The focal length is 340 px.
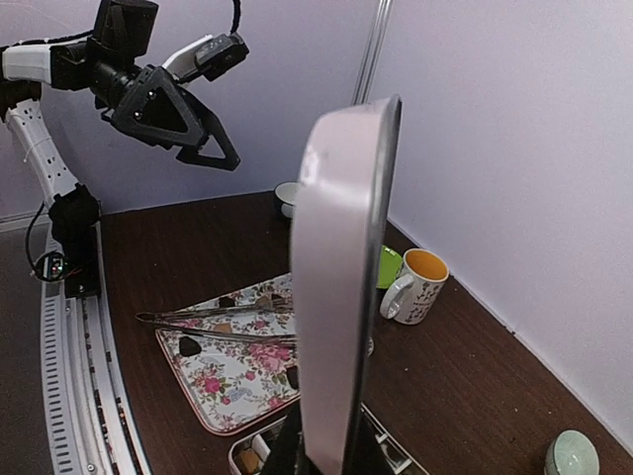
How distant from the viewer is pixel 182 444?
1.121 feet

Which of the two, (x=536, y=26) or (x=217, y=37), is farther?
(x=536, y=26)

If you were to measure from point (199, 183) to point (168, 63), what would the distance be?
1.820 ft

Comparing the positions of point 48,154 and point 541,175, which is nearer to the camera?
point 48,154

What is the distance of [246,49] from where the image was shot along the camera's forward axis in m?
0.307

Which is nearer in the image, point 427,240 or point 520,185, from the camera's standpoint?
point 520,185

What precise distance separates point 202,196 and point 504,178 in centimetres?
73.0

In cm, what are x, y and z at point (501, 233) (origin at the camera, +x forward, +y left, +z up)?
(66.1, -39.4, 0.5)

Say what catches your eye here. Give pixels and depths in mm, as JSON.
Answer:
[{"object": "mug", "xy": [420, 282], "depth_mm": 536}]

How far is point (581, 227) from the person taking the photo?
0.509m

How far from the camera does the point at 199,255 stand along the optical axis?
63.8 centimetres

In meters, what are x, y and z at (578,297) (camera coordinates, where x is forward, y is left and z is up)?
(0.525, -0.512, -0.123)

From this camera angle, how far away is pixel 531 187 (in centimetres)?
58.8

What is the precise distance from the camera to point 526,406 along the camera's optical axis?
47.7cm

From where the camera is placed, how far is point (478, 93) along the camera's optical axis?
0.648 meters

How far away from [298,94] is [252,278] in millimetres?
509

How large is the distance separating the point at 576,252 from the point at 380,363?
0.437 metres

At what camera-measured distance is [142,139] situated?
25.6cm
